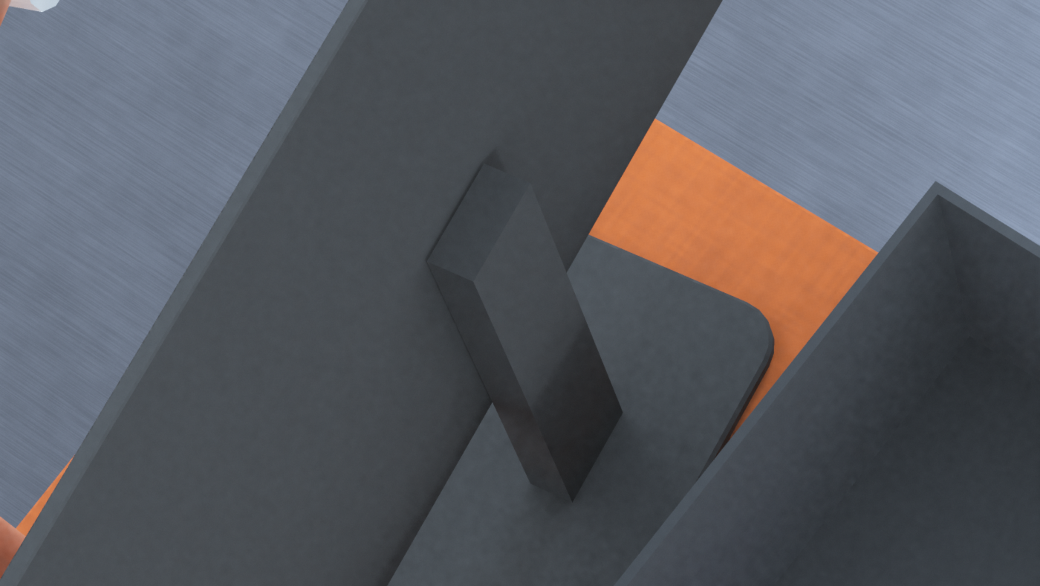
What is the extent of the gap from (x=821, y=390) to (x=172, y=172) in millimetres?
1172

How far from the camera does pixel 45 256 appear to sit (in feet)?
10.89

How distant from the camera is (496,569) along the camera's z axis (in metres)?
2.35

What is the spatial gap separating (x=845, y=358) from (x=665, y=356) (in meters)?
0.17

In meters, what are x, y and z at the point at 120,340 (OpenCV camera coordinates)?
(-0.284, 0.034, 3.279)

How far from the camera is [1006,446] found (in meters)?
2.34

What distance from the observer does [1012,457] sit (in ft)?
7.66

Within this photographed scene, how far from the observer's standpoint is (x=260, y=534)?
2083mm

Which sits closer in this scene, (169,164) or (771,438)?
(771,438)

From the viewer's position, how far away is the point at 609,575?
2.34 metres

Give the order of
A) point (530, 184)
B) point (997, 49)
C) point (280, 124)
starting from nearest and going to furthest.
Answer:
point (280, 124), point (530, 184), point (997, 49)

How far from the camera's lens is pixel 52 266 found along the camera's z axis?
3.31 meters

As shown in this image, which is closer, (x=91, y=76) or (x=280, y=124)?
(x=280, y=124)

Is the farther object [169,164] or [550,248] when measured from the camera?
[169,164]

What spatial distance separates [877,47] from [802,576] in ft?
3.27

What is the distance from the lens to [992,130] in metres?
3.23

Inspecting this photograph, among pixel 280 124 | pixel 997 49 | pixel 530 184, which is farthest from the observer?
pixel 997 49

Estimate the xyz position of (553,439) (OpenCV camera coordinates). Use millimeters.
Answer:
(17, 73, 2300)

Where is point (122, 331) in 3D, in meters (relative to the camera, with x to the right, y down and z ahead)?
(-0.282, 0.027, 3.282)

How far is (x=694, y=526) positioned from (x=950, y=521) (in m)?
0.19

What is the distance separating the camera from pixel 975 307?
232.4 cm

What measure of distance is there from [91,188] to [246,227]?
1409 millimetres

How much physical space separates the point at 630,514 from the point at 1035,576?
209mm
